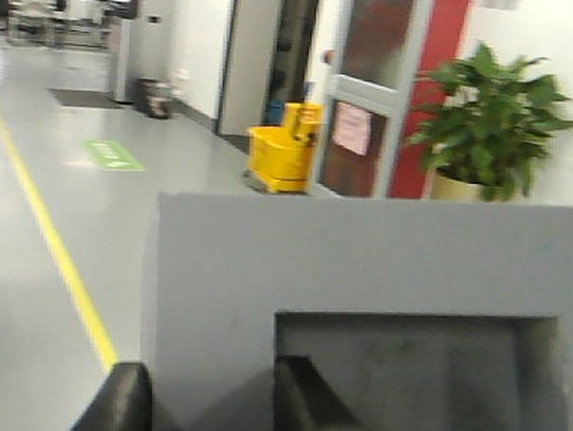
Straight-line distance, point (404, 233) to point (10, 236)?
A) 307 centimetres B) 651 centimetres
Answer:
A
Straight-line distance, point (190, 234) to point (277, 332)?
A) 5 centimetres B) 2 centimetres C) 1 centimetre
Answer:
B
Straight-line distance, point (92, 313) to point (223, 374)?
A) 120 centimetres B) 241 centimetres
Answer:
B
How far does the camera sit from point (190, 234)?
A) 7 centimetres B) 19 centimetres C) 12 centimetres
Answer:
C
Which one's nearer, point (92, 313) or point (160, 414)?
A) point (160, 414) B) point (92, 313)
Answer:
A
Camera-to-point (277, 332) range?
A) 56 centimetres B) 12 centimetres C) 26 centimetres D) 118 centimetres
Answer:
B
